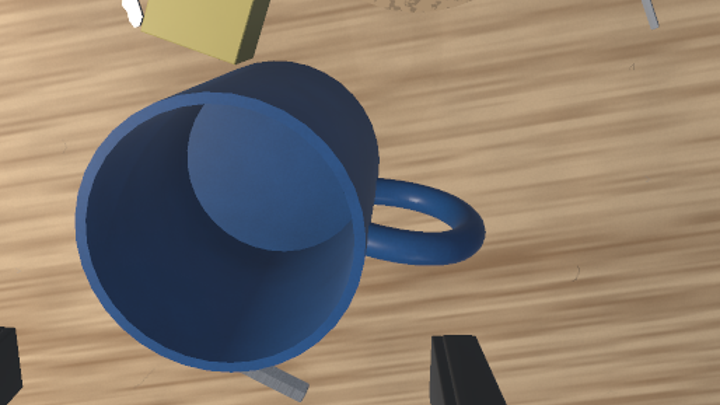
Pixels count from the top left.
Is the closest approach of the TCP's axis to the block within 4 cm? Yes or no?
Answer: no
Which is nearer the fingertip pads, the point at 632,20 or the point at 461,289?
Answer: the point at 461,289
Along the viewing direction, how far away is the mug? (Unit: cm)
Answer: 29.1 cm
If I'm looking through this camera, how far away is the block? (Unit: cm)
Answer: 24.4 cm
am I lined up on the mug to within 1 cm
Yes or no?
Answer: no
